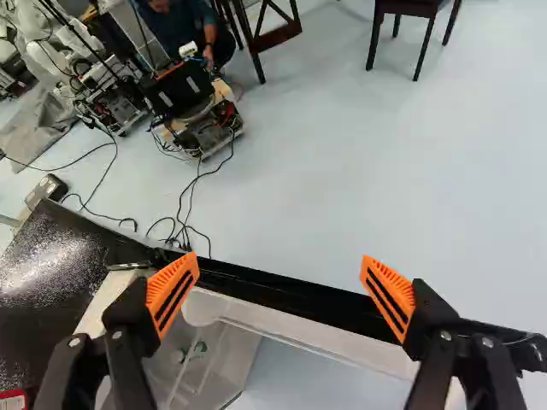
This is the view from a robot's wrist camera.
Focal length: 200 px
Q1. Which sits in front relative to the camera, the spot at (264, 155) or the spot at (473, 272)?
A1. the spot at (473, 272)

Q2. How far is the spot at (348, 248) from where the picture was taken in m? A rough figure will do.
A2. 1.0 m

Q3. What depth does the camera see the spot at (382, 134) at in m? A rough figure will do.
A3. 1.2 m

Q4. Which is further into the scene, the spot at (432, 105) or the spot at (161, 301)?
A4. the spot at (432, 105)

